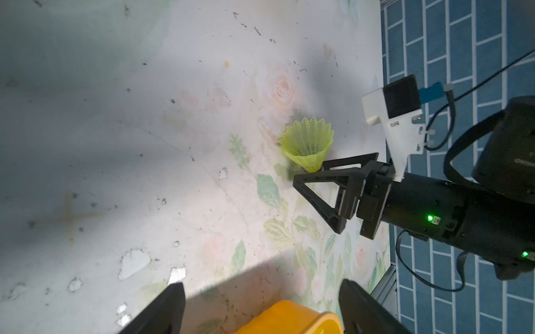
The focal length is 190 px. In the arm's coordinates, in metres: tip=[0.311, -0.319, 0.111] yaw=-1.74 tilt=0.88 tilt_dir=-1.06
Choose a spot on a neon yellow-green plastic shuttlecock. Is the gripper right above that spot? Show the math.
Neon yellow-green plastic shuttlecock: at (305, 140)
Spot straight below the gripper: (187, 242)
Error right in the picture ~ 0.143 m
Error up in the picture ~ 0.102 m
Picture right, in the arm's axes = (cos(yaw), sin(yaw)) = (cos(-1.74), sin(-1.74)) = (-0.168, -0.986)
Picture up, in the arm's axes = (-sin(yaw), cos(yaw)) = (0.986, -0.168)
Move = error right * picture right + error up * picture up = 0.143 * (-0.168, -0.986) + 0.102 * (0.986, -0.168) = (0.077, -0.158) m
New position = tip + move = (0.311, -0.319) + (0.077, -0.158) = (0.388, -0.477) m
Distance to move = sqrt(0.077**2 + (-0.158)**2) = 0.176 m
Lined up (within 0.02 m)? 0.176 >= 0.02, so no
